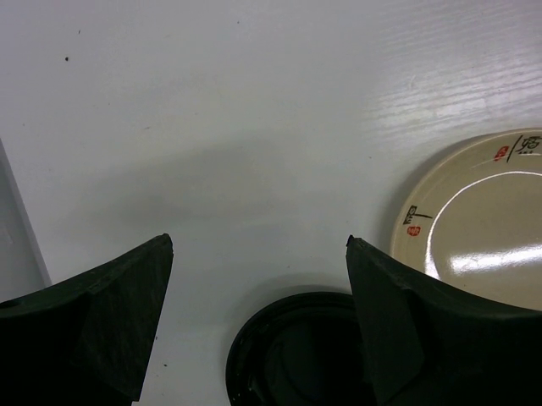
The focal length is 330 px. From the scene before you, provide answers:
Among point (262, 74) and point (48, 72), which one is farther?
point (48, 72)

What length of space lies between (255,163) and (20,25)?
0.666 ft

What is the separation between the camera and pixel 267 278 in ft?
0.803

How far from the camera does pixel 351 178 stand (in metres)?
0.222

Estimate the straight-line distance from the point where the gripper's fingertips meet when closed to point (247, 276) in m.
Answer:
0.105

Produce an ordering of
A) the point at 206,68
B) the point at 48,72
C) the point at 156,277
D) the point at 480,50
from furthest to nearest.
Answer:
1. the point at 48,72
2. the point at 206,68
3. the point at 480,50
4. the point at 156,277

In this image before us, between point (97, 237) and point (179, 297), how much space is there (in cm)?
8.2

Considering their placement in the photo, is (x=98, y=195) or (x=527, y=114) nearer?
(x=527, y=114)

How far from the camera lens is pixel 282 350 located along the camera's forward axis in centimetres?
24.5

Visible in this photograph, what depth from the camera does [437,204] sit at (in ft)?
0.689

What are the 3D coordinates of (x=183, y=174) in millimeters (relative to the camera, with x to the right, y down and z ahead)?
(-66, -21, 242)

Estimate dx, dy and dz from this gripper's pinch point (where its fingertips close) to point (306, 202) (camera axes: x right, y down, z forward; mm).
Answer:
(29, -19, 80)

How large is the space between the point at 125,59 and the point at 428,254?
249 mm

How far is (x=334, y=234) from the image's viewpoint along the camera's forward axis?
0.755 ft

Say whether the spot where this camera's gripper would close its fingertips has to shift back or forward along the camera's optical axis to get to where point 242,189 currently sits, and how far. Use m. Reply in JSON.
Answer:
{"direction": "forward", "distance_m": 0.087}

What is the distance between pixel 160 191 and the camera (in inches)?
9.75

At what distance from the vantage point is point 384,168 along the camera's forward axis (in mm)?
217

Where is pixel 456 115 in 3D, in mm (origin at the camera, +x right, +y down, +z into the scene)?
(113, -55, 204)

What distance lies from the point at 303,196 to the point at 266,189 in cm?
2.6

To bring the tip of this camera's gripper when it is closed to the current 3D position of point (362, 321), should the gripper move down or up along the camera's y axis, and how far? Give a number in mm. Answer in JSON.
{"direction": "down", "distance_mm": 26}

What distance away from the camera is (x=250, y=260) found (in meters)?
0.245

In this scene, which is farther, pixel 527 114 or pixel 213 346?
pixel 213 346

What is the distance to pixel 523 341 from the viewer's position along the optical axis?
4.8 centimetres

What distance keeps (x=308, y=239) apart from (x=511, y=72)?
0.527 feet

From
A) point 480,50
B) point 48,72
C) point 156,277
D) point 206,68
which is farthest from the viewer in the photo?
point 48,72

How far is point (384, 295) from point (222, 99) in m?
0.176

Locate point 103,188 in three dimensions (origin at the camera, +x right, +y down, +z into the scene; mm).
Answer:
(-132, -12, 255)
